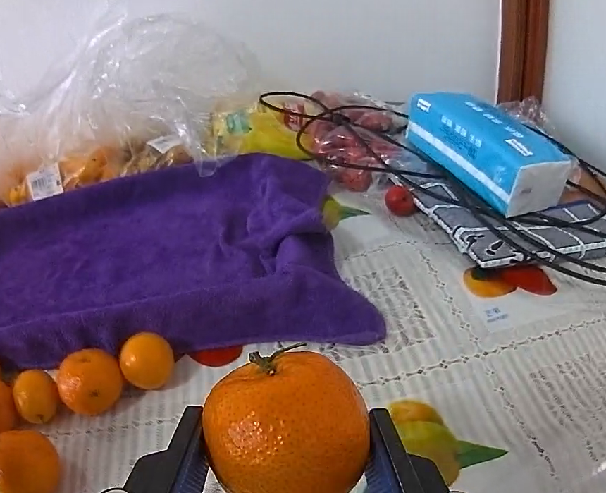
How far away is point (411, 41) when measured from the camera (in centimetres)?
56.5

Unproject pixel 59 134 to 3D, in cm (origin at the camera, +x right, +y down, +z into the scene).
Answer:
(-26.3, -13.2, 41.6)

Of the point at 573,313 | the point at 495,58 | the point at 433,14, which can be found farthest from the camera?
the point at 495,58

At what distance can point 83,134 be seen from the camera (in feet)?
1.399

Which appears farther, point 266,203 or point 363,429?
point 266,203

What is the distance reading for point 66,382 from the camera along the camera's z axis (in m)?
0.218

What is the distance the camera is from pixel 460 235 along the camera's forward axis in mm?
332

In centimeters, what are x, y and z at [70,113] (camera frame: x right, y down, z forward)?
(-24.3, -15.0, 40.3)

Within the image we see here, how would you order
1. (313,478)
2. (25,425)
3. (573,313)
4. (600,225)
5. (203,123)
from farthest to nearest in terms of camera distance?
(203,123), (600,225), (573,313), (25,425), (313,478)

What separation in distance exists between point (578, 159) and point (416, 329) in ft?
1.276

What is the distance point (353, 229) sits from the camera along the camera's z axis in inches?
14.61

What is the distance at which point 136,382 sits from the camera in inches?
9.28

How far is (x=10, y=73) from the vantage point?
34.7cm

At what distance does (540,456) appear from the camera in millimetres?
190

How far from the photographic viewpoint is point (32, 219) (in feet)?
1.316

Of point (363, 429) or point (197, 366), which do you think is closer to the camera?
point (363, 429)

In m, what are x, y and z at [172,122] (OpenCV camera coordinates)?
(-0.135, -0.134, 0.435)

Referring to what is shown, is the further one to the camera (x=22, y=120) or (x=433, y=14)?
(x=433, y=14)

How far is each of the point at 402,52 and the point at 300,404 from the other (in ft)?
1.938

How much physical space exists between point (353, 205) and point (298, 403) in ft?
1.042

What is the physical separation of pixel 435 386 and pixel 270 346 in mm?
106

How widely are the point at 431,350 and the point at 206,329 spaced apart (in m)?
0.143

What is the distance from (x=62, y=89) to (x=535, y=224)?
0.472m
